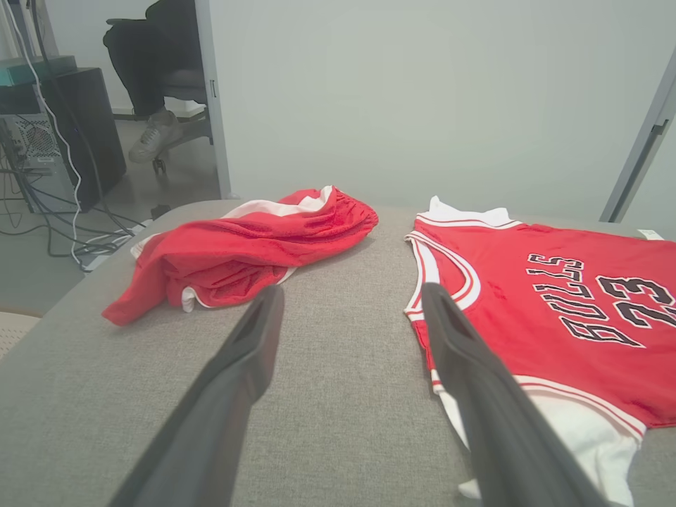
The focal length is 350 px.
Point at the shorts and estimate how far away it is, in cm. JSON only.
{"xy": [246, 254], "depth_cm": 31.1}
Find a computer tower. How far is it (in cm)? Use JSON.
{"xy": [49, 134], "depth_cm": 111.2}
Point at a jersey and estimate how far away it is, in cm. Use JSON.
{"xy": [597, 317], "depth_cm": 33.5}
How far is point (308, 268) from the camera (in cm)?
38.5
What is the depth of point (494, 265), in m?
0.399
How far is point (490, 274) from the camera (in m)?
0.381
